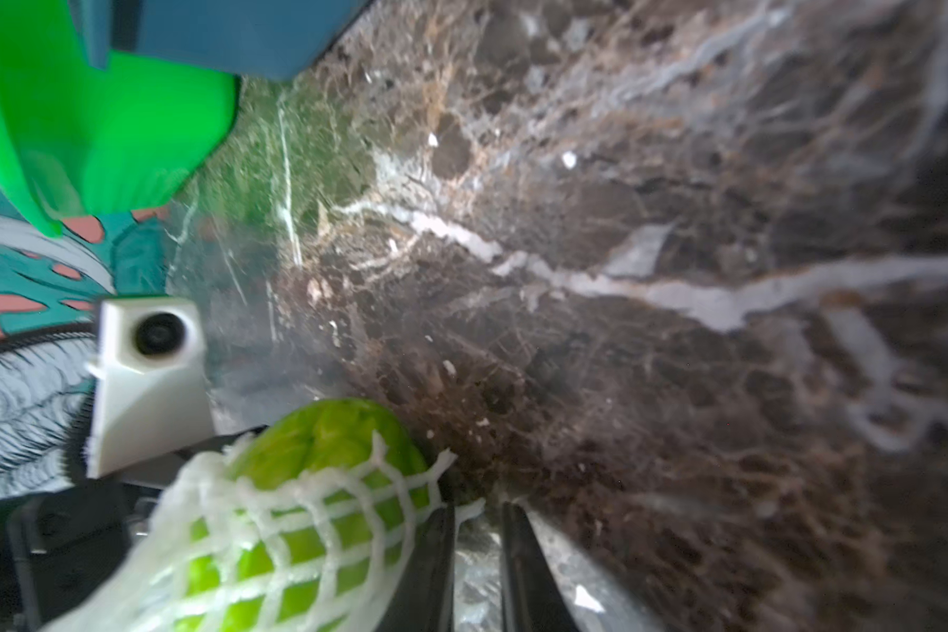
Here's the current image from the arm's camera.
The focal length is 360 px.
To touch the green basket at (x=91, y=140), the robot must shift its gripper nineteen centimetres to the left, nine centimetres up and thirteen centimetres forward.
